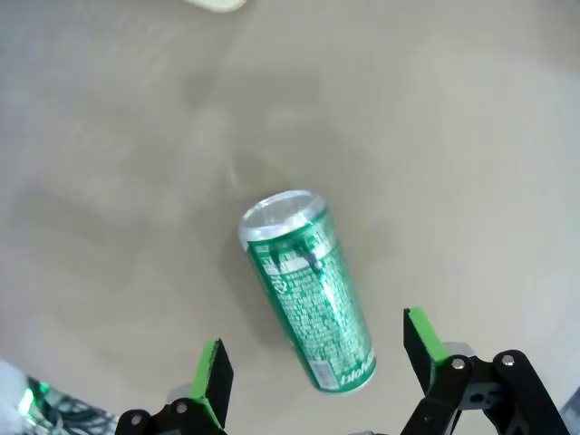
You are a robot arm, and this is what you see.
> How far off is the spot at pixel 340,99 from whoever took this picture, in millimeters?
Approximately 192mm.
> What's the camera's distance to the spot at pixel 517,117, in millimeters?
Approximately 215mm.
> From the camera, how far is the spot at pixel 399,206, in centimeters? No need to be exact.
Approximately 22cm.
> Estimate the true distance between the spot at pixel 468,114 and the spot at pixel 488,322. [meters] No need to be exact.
Approximately 0.21m.
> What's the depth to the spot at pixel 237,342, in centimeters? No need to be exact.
Approximately 24cm.
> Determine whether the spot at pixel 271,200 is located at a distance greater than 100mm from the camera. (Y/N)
Y.
